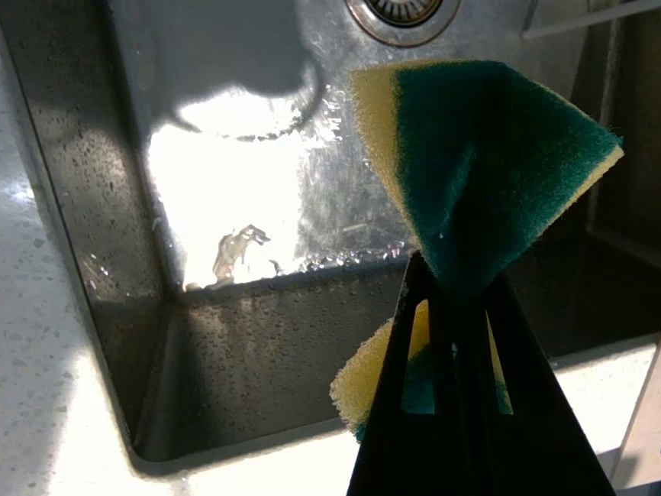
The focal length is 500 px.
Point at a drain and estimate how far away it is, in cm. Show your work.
Position in the image: (405, 24)
Opposite edges: (358, 23), (449, 23)
Apparent size = 449 − 358 = 91 px
Actual size ≈ 8.7 cm
Distance from the camera = focal length × actual size ÷ apparent size = 500 × 8.7 ÷ 91 = 47.8 cm
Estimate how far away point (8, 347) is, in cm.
22.4
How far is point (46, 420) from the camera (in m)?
0.243
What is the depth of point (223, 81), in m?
0.409
